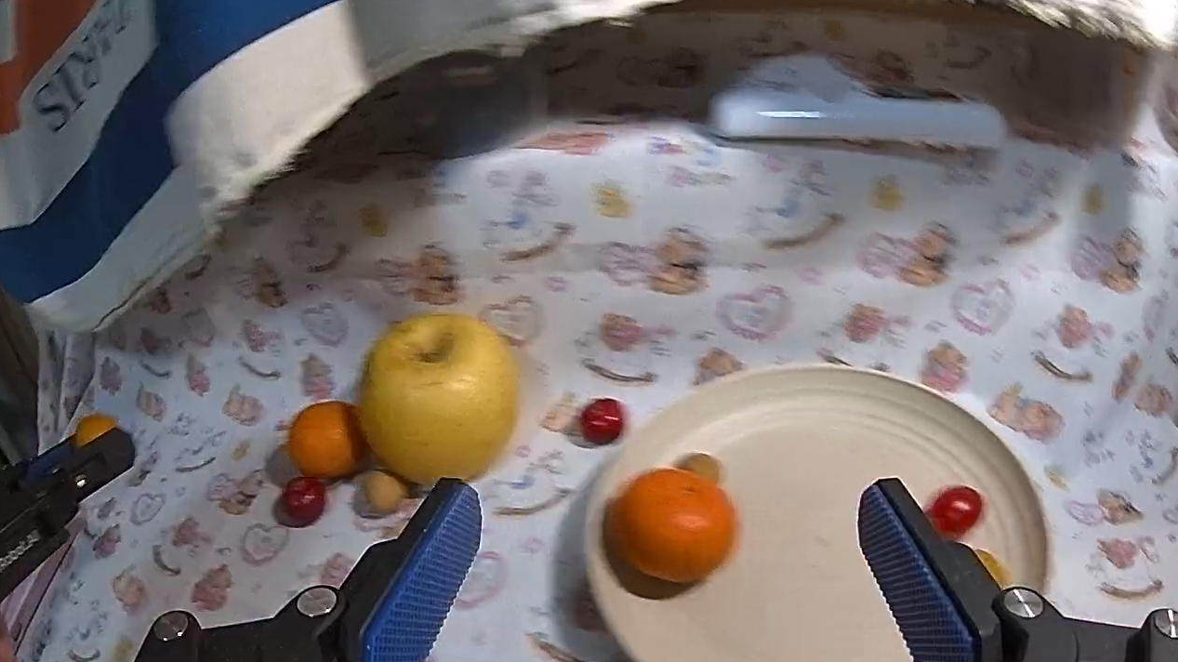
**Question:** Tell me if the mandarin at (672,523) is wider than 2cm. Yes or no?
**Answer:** Yes.

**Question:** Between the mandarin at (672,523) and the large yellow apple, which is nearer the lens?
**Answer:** Pretty sure it's the mandarin.

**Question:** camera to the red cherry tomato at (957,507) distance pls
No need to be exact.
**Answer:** Looks like 21cm.

